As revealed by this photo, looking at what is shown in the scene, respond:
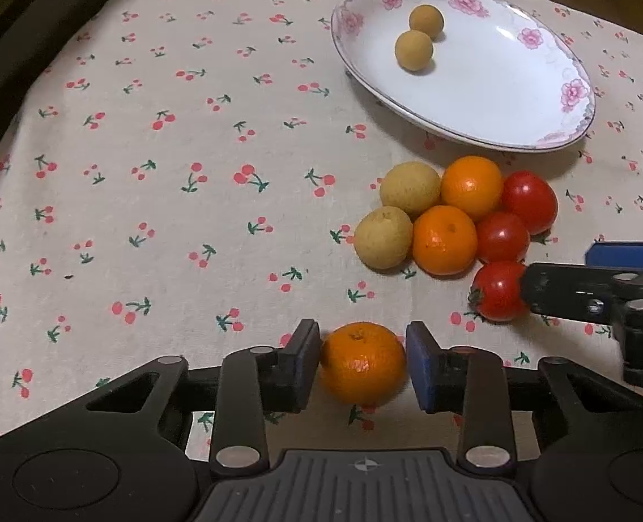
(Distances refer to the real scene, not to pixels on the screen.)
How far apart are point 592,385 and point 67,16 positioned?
0.39 metres

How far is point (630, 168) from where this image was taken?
0.830ft

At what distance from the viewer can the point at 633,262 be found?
0.14 metres

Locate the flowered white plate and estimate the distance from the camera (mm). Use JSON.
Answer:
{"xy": [480, 90], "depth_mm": 264}

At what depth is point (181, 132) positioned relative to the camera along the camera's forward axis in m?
0.23

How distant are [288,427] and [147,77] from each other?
23.1 cm

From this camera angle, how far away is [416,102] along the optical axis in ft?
0.81

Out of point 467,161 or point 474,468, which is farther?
point 467,161

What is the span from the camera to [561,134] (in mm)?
224

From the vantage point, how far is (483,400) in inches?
3.10

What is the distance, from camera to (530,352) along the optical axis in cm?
19.4

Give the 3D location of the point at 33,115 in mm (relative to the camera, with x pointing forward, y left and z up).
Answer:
(214, 187, 87)

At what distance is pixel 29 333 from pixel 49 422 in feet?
0.47

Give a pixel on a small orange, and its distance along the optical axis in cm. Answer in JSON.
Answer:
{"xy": [364, 364], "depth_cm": 14.6}

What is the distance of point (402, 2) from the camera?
283 millimetres

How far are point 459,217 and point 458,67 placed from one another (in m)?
0.14

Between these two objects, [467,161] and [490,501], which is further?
[467,161]

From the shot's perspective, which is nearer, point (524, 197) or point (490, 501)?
point (490, 501)

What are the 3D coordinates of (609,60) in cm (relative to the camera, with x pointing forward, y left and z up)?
(31.4, -28.2, 19.8)

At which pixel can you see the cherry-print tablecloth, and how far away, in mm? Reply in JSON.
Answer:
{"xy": [169, 135], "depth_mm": 230}
